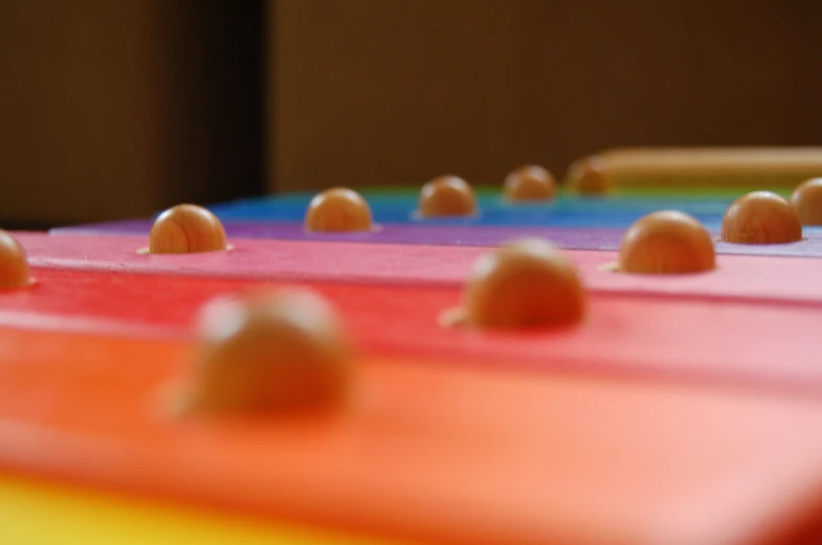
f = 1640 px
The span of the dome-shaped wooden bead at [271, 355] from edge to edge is 10 millimeters.
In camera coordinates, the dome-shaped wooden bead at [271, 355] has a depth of 108 millimeters.
